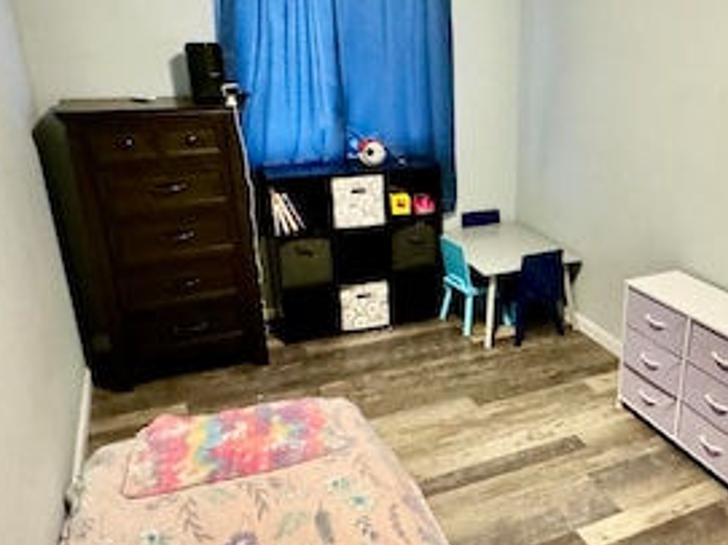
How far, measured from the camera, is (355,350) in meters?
3.65

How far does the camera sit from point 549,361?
11.0 ft

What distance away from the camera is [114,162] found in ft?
10.3

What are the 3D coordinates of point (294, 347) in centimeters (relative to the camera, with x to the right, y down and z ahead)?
(-31, 40, 374)

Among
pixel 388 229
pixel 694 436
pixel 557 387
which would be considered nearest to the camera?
pixel 694 436

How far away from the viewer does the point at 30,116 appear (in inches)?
127

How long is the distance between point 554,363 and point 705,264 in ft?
3.21

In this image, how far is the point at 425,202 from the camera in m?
3.74

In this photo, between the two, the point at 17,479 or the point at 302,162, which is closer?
the point at 17,479

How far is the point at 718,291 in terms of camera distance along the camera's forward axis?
99.2 inches

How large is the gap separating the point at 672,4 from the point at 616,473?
1959mm

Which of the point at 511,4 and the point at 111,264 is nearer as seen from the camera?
the point at 111,264

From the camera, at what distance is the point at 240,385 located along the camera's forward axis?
11.2ft

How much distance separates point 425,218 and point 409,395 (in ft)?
3.48

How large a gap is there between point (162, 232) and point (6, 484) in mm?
1588

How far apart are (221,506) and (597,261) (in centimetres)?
223

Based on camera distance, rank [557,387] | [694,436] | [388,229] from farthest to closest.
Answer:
[388,229]
[557,387]
[694,436]

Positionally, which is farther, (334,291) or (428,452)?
(334,291)

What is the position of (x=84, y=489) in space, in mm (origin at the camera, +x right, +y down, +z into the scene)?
(-804, 673, 2323)

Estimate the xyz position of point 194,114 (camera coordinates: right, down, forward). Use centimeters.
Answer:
(-66, -68, 313)

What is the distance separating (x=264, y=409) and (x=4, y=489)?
0.91 metres

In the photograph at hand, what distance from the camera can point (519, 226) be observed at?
4131mm

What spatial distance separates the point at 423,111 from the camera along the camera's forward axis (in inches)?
151
